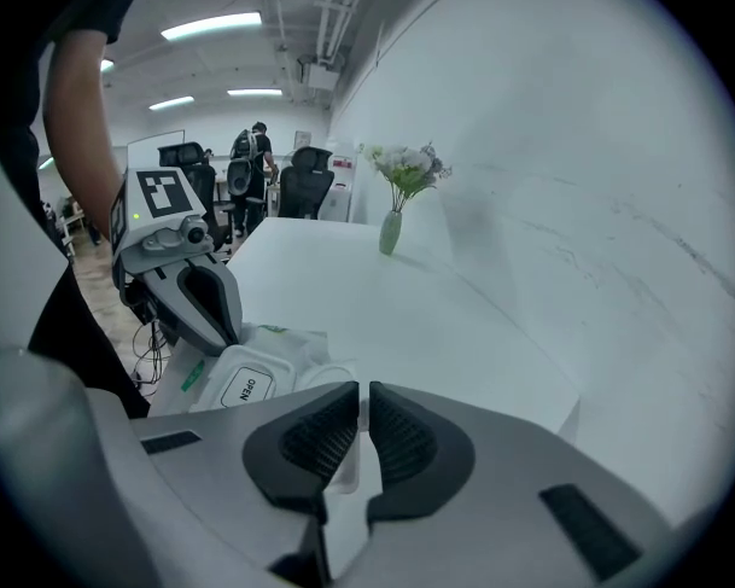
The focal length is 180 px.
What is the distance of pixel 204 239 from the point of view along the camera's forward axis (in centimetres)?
15.4

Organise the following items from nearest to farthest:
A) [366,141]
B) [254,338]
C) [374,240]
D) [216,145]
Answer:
[254,338] → [374,240] → [366,141] → [216,145]

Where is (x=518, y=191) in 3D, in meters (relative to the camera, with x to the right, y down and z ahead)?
(0.386, -0.258, 0.352)

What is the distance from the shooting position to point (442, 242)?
2.017 ft

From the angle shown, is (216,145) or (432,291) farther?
(216,145)

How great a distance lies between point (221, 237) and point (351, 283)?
67.20 inches

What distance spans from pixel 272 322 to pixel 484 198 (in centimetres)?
61.5

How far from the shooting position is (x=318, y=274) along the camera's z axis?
0.391 m

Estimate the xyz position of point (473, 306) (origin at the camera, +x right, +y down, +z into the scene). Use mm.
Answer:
(256, 30, 407)

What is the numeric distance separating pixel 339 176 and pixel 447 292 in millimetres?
1914

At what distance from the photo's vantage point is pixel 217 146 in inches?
130.62

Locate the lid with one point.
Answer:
(325, 378)

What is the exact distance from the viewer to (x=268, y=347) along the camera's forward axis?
16.0 cm

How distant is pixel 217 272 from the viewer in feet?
0.554

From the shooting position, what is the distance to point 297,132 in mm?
4033

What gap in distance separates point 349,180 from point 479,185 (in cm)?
175.5

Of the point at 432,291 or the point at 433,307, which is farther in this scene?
the point at 432,291

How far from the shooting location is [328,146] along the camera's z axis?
64.50 inches
